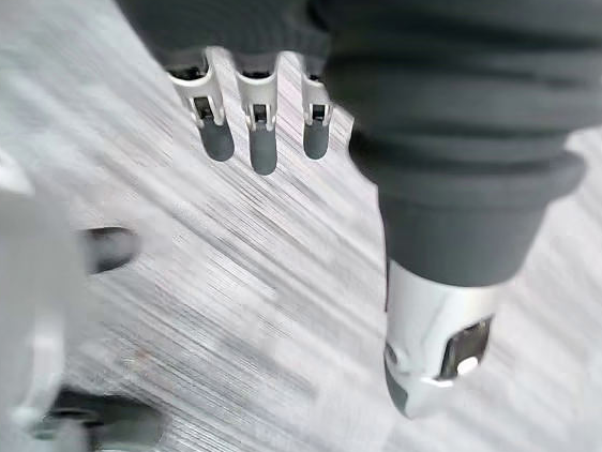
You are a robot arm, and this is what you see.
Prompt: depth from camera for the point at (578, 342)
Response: 0.739 m

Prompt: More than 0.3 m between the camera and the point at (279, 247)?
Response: Yes

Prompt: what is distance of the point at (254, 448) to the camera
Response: 0.525 m

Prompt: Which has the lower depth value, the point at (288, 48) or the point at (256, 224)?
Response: The point at (288, 48)

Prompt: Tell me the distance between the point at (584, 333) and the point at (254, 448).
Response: 0.796 m

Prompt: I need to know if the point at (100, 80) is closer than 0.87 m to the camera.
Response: Yes

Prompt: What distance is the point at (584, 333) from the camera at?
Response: 0.747 m

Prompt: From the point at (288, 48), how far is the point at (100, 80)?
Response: 0.586 m

